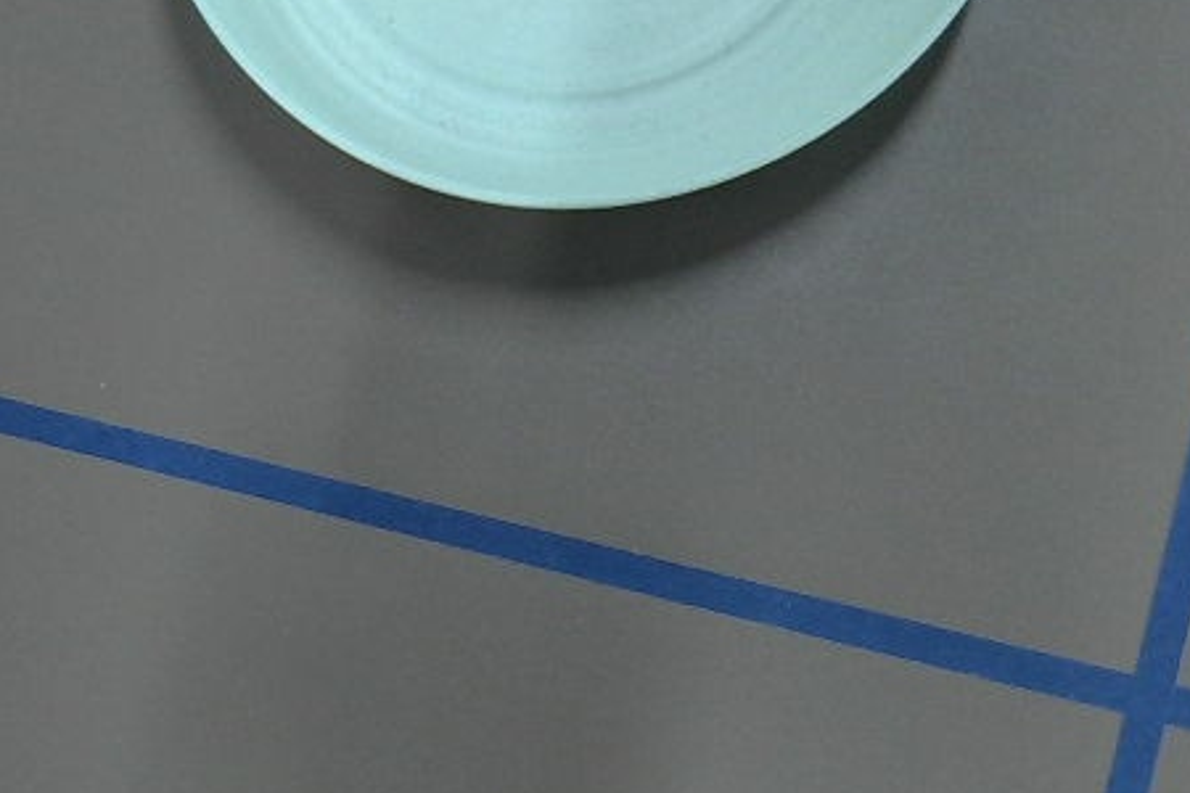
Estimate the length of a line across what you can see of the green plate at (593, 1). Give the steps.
True span: about 17.3 cm
Edge pixels: (228, 54), (924, 54)
Apparent span = 924 - 228 = 696 px
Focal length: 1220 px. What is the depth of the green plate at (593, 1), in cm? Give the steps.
Depth = focal length * true span / apparent span = 1220 * 17.3 / 696 = 30.3 cm
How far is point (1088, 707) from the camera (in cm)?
31.2
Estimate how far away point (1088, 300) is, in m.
0.317
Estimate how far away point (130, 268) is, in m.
0.346
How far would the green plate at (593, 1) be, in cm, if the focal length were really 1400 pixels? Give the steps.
Depth = focal length * true span / apparent span = 1400 * 17.3 / 696 = 34.8 cm
